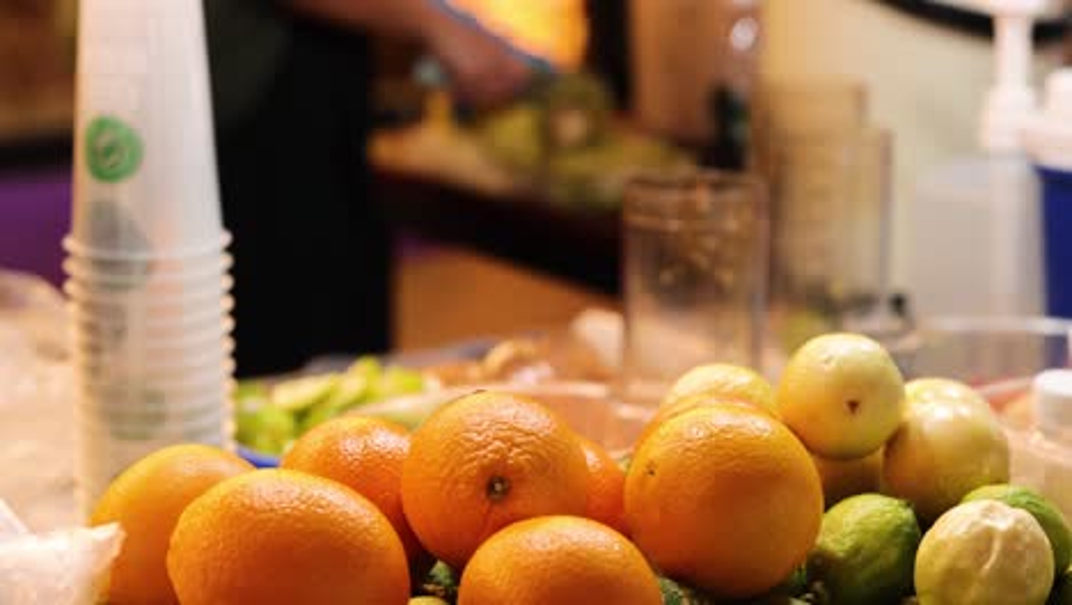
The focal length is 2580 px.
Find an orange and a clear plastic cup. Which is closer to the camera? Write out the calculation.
Orange: at (724, 500), depth ≈ 101.4 cm
Clear plastic cup: at (690, 276), depth ≈ 159.6 cm
Comparison: 101.4 < 159.6
Closer: orange
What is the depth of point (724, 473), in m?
1.02
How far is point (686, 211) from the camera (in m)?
1.58
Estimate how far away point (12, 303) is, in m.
1.72
